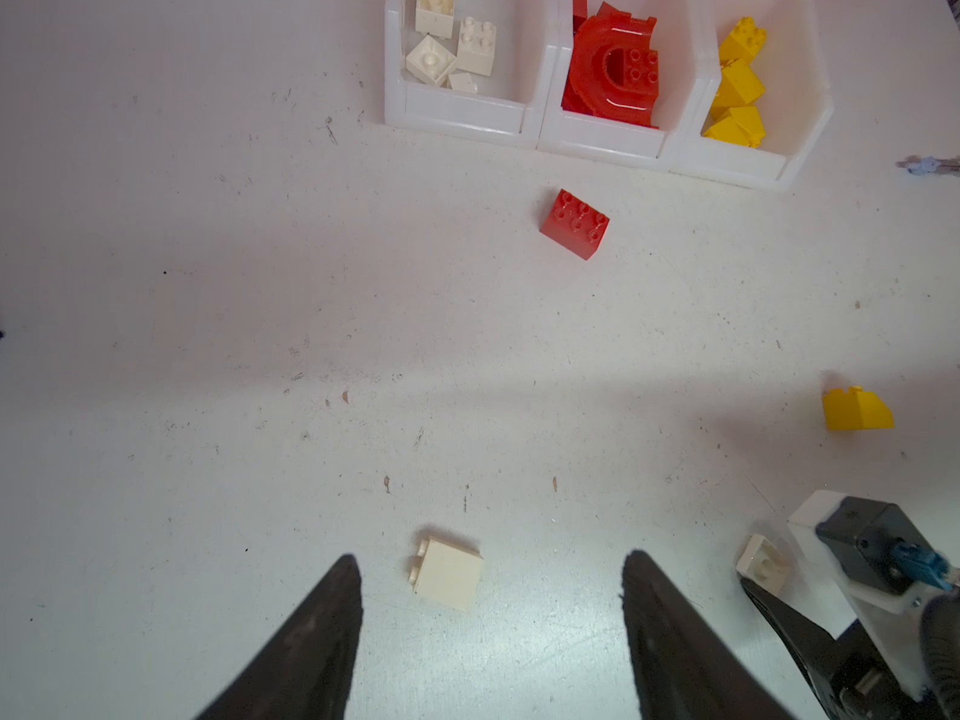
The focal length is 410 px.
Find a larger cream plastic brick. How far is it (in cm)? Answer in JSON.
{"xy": [445, 577], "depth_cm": 26.1}
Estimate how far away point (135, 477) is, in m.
0.251
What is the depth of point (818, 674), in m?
0.239
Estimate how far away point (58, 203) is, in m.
0.274
